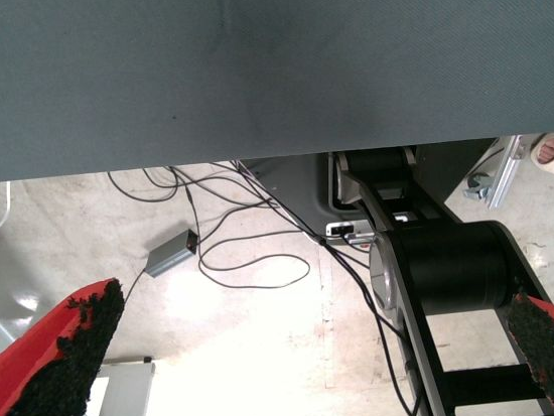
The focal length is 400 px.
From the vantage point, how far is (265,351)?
184.1 centimetres

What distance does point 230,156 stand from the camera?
0.730 feet

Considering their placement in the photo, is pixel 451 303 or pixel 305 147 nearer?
pixel 305 147

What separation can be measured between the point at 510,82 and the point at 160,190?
1.201 m

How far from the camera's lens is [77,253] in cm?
144.2

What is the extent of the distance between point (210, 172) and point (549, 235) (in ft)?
4.409

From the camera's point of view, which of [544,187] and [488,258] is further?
[544,187]

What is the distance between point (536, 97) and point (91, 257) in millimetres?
1515

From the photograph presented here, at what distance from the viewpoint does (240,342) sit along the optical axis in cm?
179.0

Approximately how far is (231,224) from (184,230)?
0.170 meters

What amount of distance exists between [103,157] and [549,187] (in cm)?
159.1

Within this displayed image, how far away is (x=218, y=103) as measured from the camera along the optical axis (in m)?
0.203

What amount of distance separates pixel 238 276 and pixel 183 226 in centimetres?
30.2

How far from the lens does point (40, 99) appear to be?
0.640 ft

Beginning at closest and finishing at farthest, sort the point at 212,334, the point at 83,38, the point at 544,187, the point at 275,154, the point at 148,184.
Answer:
the point at 83,38
the point at 275,154
the point at 148,184
the point at 544,187
the point at 212,334

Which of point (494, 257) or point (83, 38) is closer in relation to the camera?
point (83, 38)

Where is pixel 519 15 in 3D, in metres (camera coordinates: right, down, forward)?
(0.116, -0.092, 0.185)

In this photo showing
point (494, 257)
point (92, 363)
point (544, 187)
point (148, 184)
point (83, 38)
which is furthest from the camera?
point (544, 187)

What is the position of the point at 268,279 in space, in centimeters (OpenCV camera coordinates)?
(-3.4, 27.9, 153.7)

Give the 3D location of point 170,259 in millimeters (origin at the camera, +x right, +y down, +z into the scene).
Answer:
(-365, 177, 1354)

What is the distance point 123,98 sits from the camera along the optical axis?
0.198m

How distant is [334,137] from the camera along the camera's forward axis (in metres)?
0.219

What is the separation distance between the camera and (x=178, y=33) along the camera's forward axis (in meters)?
0.181
